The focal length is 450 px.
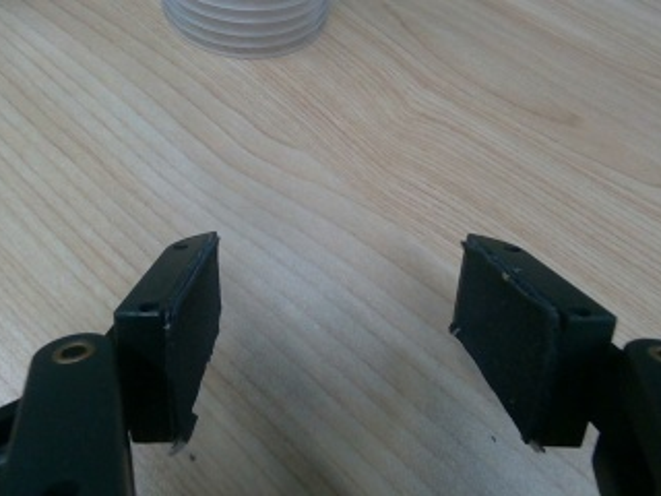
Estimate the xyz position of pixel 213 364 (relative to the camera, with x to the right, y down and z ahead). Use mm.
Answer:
(-29, 29, 110)

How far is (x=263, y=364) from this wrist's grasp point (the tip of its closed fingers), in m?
0.027

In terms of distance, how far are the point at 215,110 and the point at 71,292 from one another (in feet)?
0.257

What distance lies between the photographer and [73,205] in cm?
12.6

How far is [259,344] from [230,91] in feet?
0.312

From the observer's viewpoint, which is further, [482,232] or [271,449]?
[482,232]

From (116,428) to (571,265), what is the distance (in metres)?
0.139

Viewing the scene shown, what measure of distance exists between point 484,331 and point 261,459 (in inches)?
2.24

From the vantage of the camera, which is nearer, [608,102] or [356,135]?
[356,135]

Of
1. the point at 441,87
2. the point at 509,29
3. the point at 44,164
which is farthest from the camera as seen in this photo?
the point at 509,29

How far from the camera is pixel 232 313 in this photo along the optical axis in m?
0.118

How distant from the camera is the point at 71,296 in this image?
0.367 ft

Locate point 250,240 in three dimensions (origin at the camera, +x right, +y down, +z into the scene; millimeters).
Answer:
(-24, -2, 130)

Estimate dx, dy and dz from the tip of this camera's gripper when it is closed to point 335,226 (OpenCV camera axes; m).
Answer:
(0.002, -0.015, 0.025)

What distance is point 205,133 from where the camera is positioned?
148 millimetres

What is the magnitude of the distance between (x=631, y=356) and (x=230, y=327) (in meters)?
0.084

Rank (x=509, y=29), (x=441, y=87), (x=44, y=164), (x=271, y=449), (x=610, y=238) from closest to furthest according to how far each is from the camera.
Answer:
(x=271, y=449) → (x=44, y=164) → (x=610, y=238) → (x=441, y=87) → (x=509, y=29)

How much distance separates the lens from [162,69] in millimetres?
161

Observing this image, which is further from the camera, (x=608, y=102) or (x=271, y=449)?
(x=608, y=102)

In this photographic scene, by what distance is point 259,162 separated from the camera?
0.478 ft

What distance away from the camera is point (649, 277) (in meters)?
0.149

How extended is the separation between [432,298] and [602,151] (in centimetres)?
10.0

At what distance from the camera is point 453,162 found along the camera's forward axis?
16.1cm

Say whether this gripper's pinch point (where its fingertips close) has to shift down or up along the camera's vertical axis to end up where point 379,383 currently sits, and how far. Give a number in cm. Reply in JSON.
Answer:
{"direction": "down", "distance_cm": 2.6}

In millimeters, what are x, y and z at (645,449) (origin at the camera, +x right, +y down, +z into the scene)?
(38, 25, 58)

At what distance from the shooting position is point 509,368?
0.272 ft

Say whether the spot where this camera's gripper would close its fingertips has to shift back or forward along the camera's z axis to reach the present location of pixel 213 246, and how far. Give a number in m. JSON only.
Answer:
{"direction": "back", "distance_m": 0.022}
